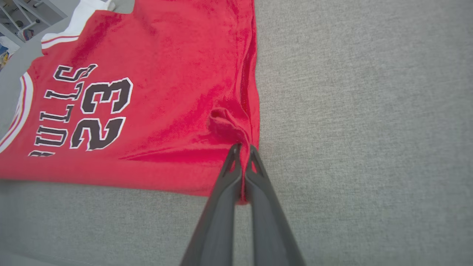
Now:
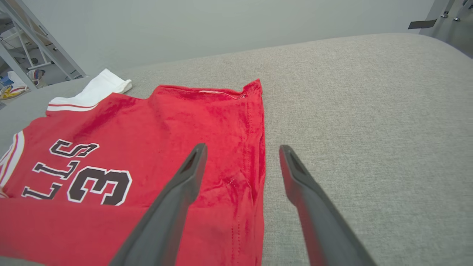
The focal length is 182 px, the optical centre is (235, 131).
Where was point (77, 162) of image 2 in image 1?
[82, 83]
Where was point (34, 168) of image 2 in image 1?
[45, 95]
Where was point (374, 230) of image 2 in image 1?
[364, 83]
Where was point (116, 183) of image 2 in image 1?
[119, 90]
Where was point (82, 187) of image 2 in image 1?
[92, 101]
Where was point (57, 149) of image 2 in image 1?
[60, 75]
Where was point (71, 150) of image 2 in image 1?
[73, 74]
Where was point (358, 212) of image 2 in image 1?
[349, 70]
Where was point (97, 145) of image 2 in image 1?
[95, 65]
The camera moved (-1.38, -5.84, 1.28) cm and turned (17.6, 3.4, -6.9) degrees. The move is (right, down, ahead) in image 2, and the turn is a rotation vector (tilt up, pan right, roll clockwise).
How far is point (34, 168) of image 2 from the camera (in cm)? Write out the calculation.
Same point in image 1: (45, 95)
Lens distortion: too large to triangulate
Depth by eye ≈ 23.0 cm
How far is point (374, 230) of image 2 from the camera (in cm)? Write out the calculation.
Same point in image 1: (364, 83)
Lens distortion: too large to triangulate
Depth by eye ≈ 13.6 cm
